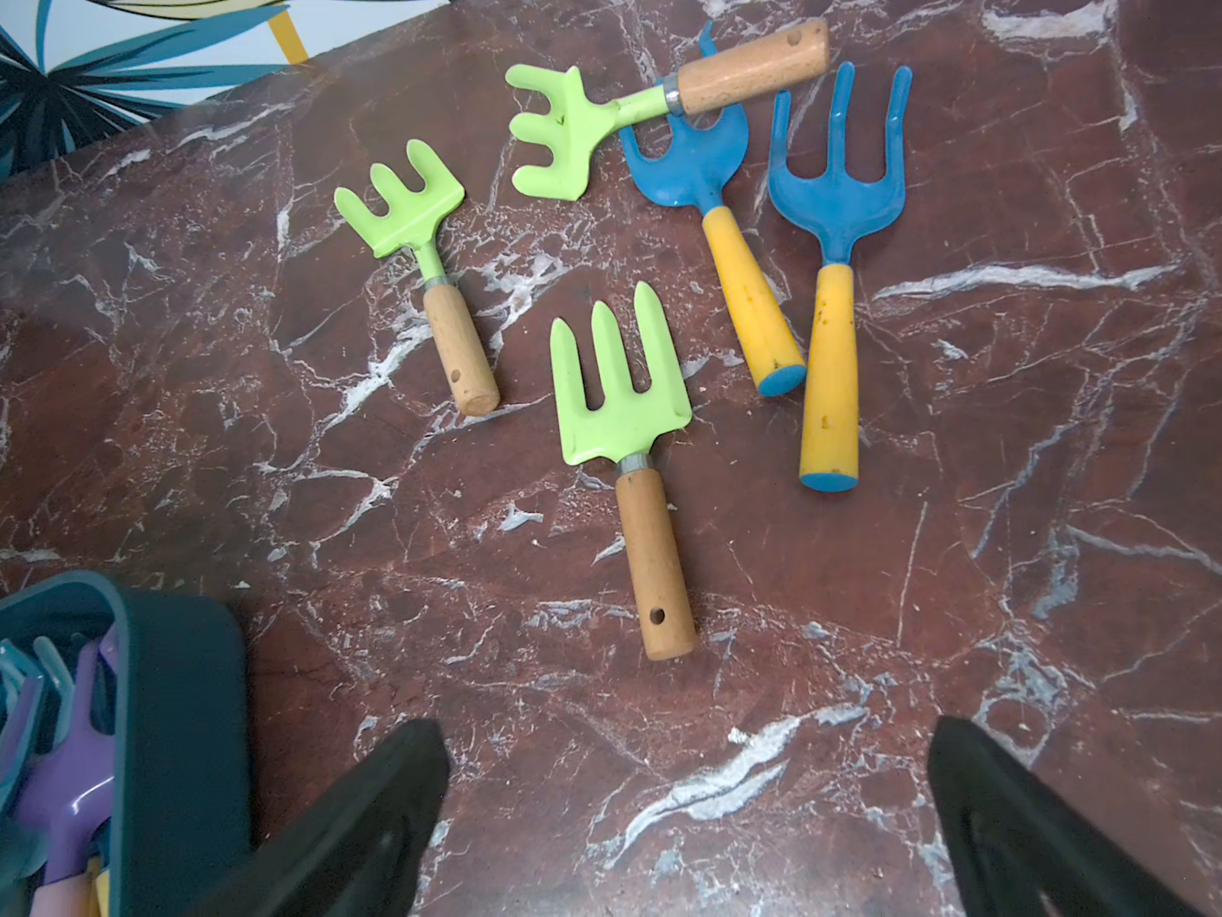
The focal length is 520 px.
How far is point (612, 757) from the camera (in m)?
0.236
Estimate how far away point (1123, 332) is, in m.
0.236
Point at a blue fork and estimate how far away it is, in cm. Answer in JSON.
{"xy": [836, 205], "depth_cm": 26.8}
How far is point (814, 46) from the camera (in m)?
0.256
